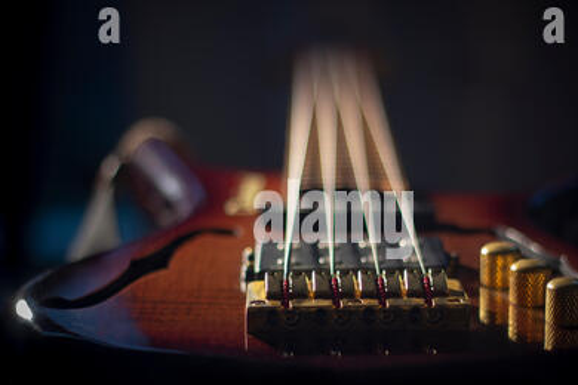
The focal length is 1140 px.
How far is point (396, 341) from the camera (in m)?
0.38
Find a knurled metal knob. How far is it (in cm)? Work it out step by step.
Pixel: (566, 302)
Endpoints: (566, 277), (568, 326)
Apparent size = sqrt((568 - 566)**2 + (326 - 277)**2) = 49 px
Physical size ~ 1.7 cm
Distance from the camera = focal length * physical size / apparent size = 1140 * 1.7 / 49 = 39.6 cm
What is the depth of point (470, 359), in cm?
36.7
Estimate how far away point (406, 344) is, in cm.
38.2
